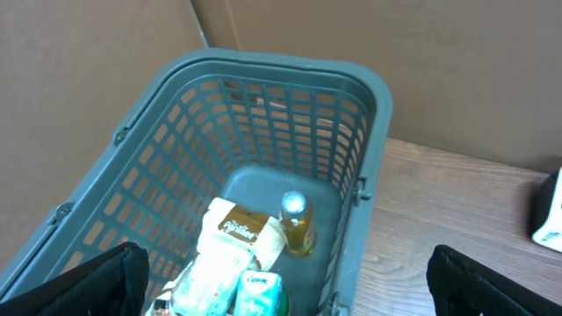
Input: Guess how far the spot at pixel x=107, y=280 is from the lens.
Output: 8 cm
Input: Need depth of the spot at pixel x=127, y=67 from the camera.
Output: 52 cm
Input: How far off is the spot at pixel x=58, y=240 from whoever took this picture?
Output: 28 cm
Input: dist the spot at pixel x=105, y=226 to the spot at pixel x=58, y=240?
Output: 5 cm
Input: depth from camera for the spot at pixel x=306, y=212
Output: 36 cm
